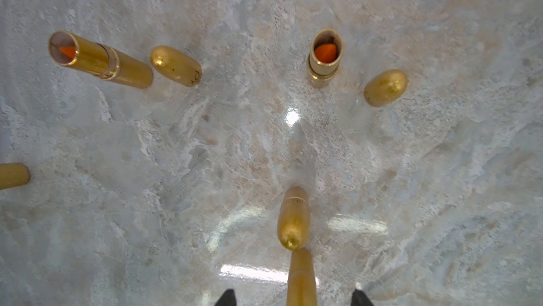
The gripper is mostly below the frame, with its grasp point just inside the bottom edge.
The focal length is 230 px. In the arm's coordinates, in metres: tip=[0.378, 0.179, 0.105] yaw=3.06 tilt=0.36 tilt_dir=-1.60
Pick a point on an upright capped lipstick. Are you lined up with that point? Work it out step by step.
Upright capped lipstick: at (301, 296)
Spot straight below the gripper: (301, 222)
Gap right in the image ≈ 0.000 m
Gap up in the image ≈ -0.023 m
Image right, in the arm's axes = (cos(yaw), sin(yaw)) = (cos(3.06), sin(3.06)) = (-0.997, 0.082)
Image up, in the arm's axes = (-sin(yaw), cos(yaw)) = (-0.082, -0.997)
Move = gap right · image right + gap up · image up = 0.000 · (-0.997, 0.082) + (-0.023) · (-0.082, -0.997) = (0.002, 0.023) m
New position = tip + move = (0.378, 0.179) + (0.002, 0.023) = (0.380, 0.202) m
Distance to move = √(0.002² + 0.023²) = 0.023 m
Lined up (within 0.02 m)? 0.023 ≥ 0.02, so no
